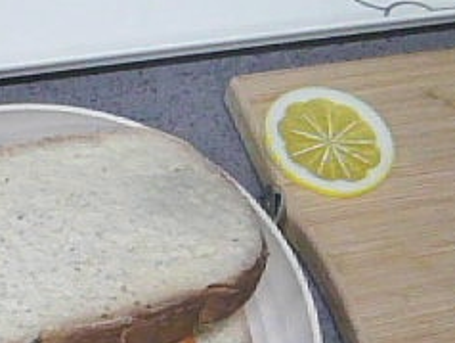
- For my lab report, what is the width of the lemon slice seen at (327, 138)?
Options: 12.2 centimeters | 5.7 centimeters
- 5.7 centimeters
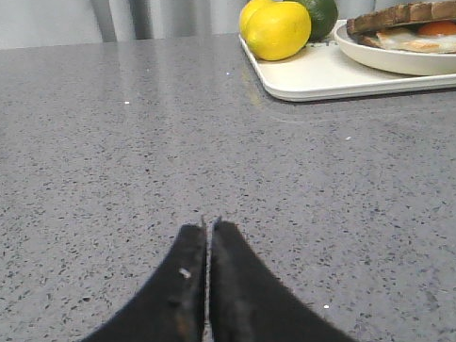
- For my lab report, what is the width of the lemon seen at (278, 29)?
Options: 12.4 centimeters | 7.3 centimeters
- 7.3 centimeters
